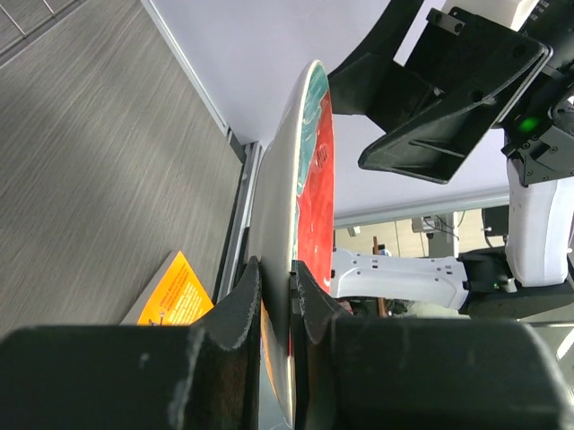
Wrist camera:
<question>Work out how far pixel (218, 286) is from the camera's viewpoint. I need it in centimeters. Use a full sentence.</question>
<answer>The camera sees pixel (218, 286) at a depth of 51.5 cm.</answer>
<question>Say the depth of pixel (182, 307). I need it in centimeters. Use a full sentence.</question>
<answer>The camera is separated from pixel (182, 307) by 40.2 cm.</answer>
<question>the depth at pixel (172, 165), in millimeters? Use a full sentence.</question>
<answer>From the lens, pixel (172, 165) is about 454 mm away.</answer>
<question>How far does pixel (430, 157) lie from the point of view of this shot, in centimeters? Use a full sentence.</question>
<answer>The distance from the camera to pixel (430, 157) is 25.3 cm.</answer>
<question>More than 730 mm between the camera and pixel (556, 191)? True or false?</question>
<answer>false</answer>
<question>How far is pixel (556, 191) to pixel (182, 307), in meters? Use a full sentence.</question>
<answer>Going straight from pixel (556, 191) to pixel (182, 307) covers 0.416 m.</answer>
